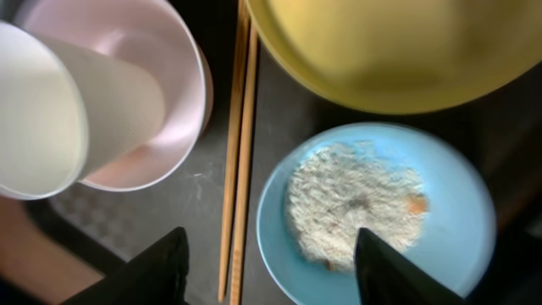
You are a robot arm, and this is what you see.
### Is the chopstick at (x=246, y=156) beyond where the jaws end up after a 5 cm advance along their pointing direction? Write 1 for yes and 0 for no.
1

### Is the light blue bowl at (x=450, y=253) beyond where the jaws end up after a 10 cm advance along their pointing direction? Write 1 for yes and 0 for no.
0

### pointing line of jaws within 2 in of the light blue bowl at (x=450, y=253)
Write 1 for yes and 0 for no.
0

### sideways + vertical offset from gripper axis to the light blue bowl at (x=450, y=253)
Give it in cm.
Right: 10.5 cm / down: 4.8 cm.

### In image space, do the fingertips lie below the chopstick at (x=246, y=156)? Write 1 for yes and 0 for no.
1.

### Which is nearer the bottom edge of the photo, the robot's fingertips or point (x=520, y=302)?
Point (x=520, y=302).

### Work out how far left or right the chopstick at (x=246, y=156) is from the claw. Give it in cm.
Left: 1.7 cm.

